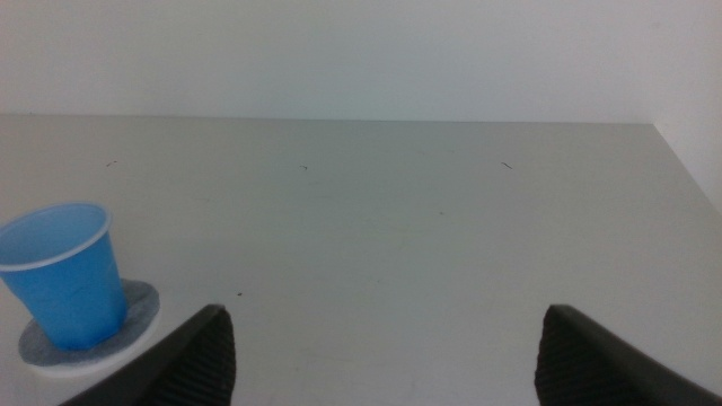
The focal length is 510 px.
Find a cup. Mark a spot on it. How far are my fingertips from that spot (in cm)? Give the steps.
Where the fingertips would meet: pixel (389, 337), depth ≈ 11.9 cm
Cup: pixel (59, 270), depth ≈ 28.6 cm
Ahead = object depth − fingertip depth = 28.6 − 11.9 = 16.7 cm
Right of the fingertips ≈ -17.5 cm
Down from the fingertips ≈ 0.6 cm
Distance = √(ahead² + right² + down²) = √(16.7² + (-17.5)² + 0.6²) = 24.2 cm
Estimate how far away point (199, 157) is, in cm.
57.0
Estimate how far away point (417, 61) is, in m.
0.606
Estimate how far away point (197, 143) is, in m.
0.599
